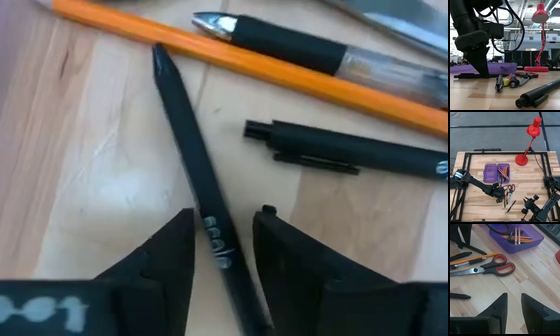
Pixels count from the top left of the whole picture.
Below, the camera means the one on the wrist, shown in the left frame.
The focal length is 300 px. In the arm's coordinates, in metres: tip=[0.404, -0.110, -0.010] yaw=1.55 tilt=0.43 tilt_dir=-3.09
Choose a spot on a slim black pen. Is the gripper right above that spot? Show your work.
Slim black pen: at (196, 182)
Where the gripper would land: (227, 223)
Offset right in the image ~ -0.010 m
Offset up in the image ~ 0.015 m
Image right, in the arm's axes = (cos(yaw), sin(yaw)) = (cos(1.55), sin(1.55)) = (0.021, 1.000)
Image up, in the arm's axes = (-sin(yaw), cos(yaw)) = (-1.000, 0.021)
Move = offset right * image right + offset up * image up = -0.010 * (0.021, 1.000) + 0.015 * (-1.000, 0.021) = (-0.015, -0.010) m
Target = tip + move = (0.404, -0.110) + (-0.015, -0.010) = (0.389, -0.120) m
Length of the move = sqrt((-0.015)**2 + (-0.010)**2) = 0.018 m
Lined up (within 0.02 m)? 0.018 < 0.02, so yes
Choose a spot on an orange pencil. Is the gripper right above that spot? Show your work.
Orange pencil: at (290, 83)
Where the gripper would land: (227, 223)
Offset right in the image ~ 0.021 m
Offset up in the image ~ 0.047 m
Image right, in the arm's axes = (cos(yaw), sin(yaw)) = (cos(1.55), sin(1.55)) = (0.021, 1.000)
Image up, in the arm's axes = (-sin(yaw), cos(yaw)) = (-1.000, 0.021)
Move = offset right * image right + offset up * image up = 0.021 * (0.021, 1.000) + 0.047 * (-1.000, 0.021) = (-0.047, 0.022) m
Target = tip + move = (0.404, -0.110) + (-0.047, 0.022) = (0.357, -0.088) m
Length of the move = sqrt((-0.047)**2 + 0.022**2) = 0.052 m
Lined up (within 0.02 m)? 0.052 >= 0.02, so no
